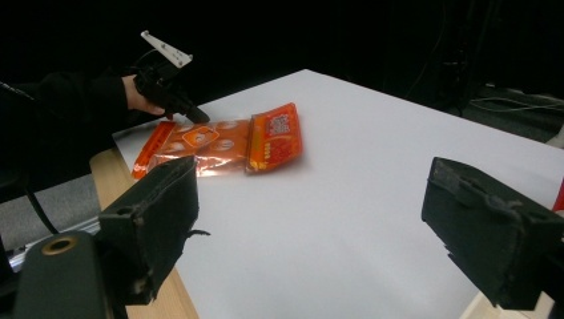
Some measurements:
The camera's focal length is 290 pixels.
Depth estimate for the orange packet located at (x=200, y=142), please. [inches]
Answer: Looks like 19.1 in.
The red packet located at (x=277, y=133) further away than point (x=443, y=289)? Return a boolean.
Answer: true
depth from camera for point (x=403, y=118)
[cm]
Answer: I'd estimate 51.4 cm.
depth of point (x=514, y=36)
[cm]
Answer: Depth: 177.3 cm.
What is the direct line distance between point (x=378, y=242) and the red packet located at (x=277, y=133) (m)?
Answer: It's about 0.242 m.
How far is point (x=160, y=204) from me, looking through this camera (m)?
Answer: About 0.073 m from the camera.
